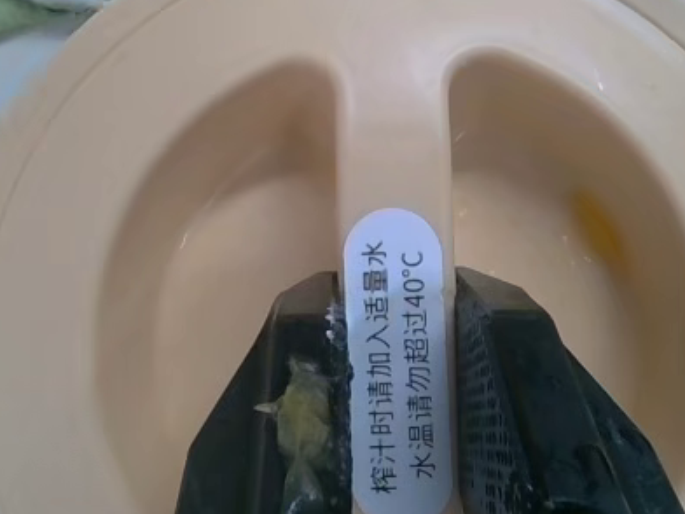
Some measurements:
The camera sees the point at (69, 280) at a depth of 9.9 centimetres.
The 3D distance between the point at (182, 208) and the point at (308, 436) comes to 5.7 centimetres.
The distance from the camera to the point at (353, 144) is 9.8 centimetres.
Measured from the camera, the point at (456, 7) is 10.6 centimetres away.
